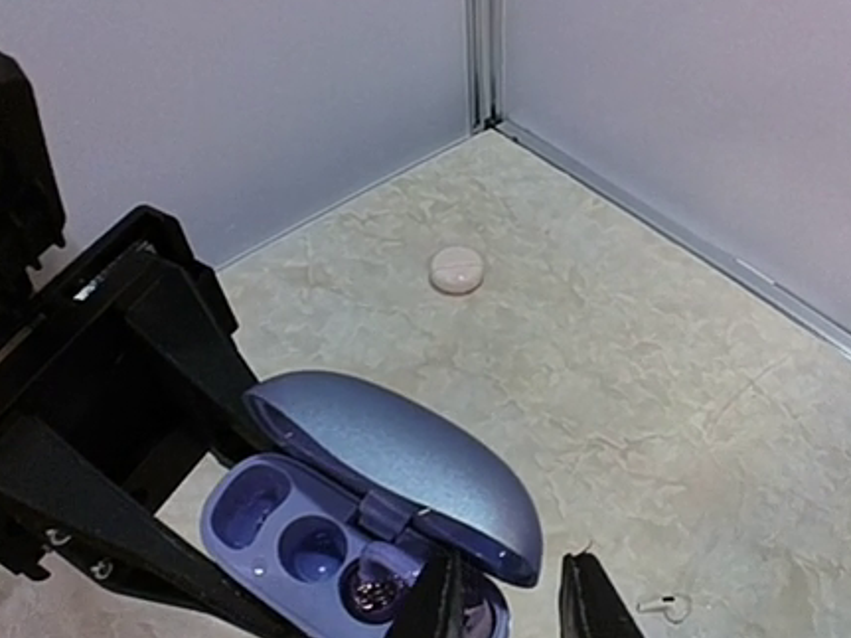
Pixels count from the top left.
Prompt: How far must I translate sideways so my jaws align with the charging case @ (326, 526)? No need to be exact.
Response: left 0.03 metres

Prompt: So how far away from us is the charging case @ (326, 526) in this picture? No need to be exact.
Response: 0.12 metres

